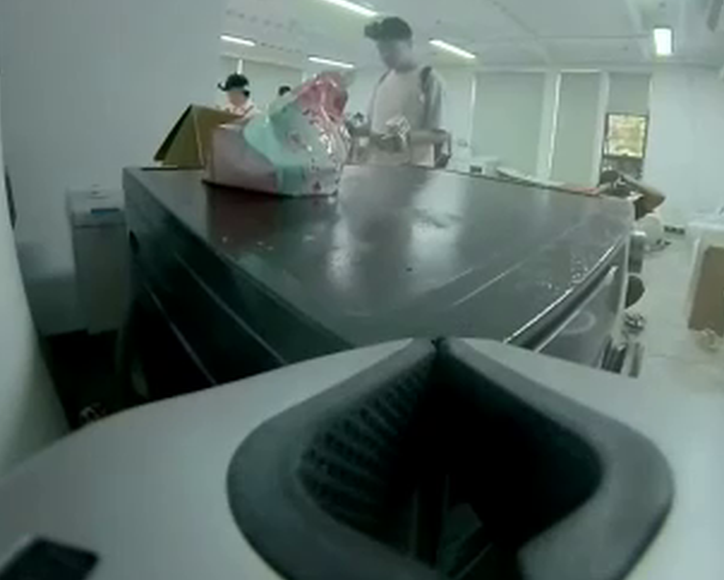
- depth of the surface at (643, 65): 10.6 feet.
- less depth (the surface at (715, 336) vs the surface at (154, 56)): The surface at (154, 56).
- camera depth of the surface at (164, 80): 4.0 feet.
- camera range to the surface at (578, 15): 8.9 feet.
